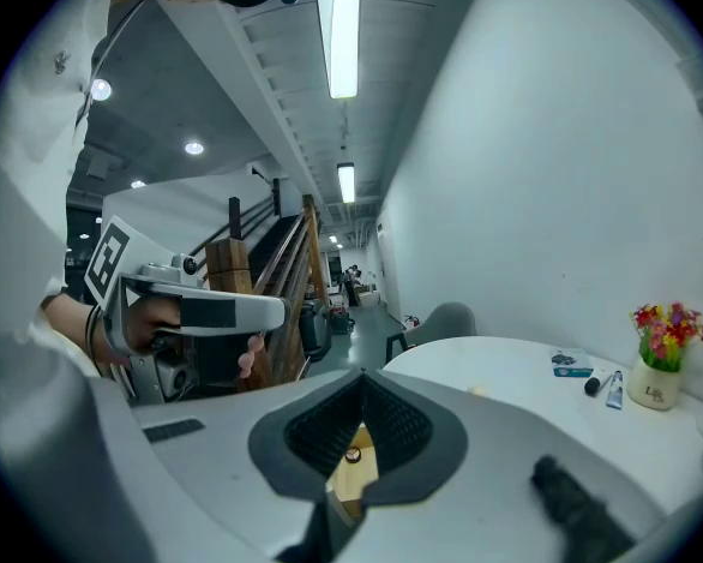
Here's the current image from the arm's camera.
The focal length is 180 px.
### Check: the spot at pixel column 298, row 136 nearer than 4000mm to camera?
Yes.

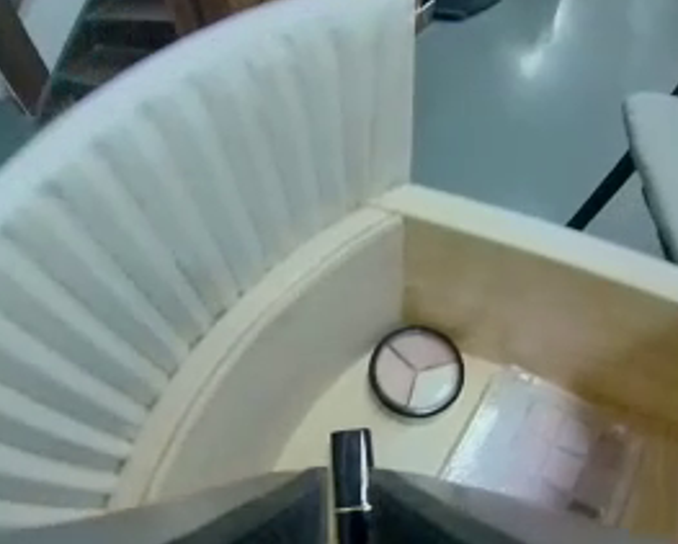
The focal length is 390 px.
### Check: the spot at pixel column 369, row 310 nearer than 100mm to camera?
No.

